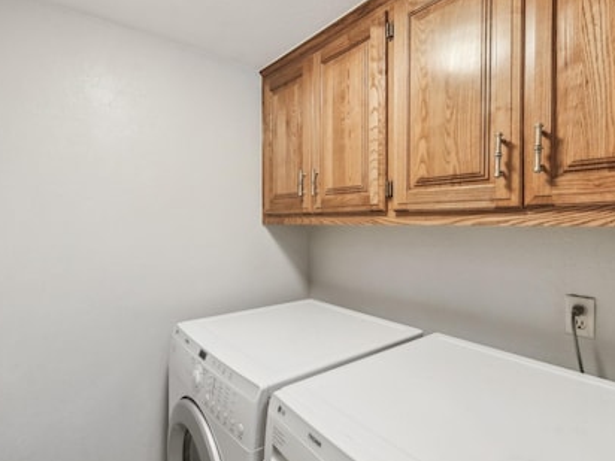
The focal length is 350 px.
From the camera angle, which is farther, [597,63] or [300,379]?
[300,379]

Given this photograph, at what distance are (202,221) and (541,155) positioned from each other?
1.33m

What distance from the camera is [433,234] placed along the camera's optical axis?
4.41 feet

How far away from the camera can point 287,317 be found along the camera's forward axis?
1.57 m

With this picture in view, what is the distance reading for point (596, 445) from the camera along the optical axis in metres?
0.62

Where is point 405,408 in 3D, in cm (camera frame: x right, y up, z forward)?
(23, -41, 78)

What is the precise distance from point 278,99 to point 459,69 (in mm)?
938

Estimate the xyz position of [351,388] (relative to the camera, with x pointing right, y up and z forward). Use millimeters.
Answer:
(117, -407, 881)

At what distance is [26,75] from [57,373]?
104cm

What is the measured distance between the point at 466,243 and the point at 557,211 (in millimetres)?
514

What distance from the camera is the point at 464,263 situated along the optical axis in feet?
4.06

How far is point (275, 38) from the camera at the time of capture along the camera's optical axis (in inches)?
57.1

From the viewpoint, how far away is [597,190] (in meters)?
0.66

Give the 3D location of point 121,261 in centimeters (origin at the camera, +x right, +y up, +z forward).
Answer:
(-72, -13, 145)

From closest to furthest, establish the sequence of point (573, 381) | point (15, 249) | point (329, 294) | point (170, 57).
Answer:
point (573, 381)
point (15, 249)
point (170, 57)
point (329, 294)

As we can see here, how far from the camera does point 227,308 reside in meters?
1.69

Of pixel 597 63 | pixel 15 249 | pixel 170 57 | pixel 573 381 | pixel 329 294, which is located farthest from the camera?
pixel 329 294

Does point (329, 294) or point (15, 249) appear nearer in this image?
point (15, 249)

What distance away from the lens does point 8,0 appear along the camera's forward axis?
126cm

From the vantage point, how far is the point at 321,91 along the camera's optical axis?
137 centimetres

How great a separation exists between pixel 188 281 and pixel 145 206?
0.36 metres

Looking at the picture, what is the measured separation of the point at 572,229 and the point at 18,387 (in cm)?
187

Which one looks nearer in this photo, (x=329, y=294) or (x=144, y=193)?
(x=144, y=193)
